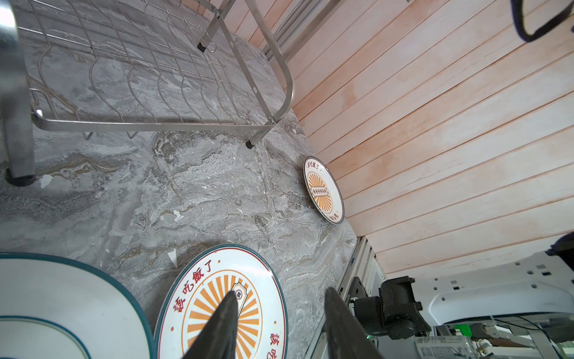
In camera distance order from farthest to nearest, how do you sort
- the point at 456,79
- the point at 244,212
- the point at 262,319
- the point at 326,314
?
the point at 456,79 > the point at 244,212 > the point at 262,319 > the point at 326,314

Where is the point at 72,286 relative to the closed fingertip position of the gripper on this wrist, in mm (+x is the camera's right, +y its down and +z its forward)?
(-165, 25, 62)

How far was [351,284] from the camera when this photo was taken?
0.494 m

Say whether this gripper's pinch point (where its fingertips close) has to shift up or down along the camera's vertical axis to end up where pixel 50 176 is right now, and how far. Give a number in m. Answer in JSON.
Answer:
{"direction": "up", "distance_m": 0.056}

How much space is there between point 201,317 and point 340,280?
13.44 inches

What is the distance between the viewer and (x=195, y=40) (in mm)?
430

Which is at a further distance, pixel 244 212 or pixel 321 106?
pixel 321 106

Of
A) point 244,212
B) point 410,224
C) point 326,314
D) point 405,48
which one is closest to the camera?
point 326,314

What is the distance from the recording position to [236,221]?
318 mm

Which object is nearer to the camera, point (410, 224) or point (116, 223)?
point (116, 223)

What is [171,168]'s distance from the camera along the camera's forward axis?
27.3cm

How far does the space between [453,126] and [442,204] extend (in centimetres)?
21.0

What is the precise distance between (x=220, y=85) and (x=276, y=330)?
43.7 centimetres

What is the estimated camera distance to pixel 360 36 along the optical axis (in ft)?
1.997

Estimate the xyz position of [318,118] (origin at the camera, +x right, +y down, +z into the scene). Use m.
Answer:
(0.130, -0.215, 0.712)

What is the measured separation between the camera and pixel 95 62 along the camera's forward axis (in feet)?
0.825

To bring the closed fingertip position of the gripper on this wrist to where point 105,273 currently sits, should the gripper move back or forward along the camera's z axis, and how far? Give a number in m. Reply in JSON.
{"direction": "forward", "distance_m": 0.072}

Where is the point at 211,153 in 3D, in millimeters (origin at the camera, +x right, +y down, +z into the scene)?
(-119, -47, 336)

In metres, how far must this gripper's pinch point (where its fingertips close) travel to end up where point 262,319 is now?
0.223

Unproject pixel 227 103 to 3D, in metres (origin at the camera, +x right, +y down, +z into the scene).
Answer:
(-0.115, -0.157, 0.424)

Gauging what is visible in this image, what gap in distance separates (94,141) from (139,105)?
0.080 meters

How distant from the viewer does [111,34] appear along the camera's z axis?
287 mm

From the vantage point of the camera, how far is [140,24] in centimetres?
33.5

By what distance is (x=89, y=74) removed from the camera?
0.791ft

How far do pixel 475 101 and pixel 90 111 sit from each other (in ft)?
2.588

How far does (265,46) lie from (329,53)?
0.223 m

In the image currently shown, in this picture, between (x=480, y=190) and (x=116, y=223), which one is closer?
(x=116, y=223)
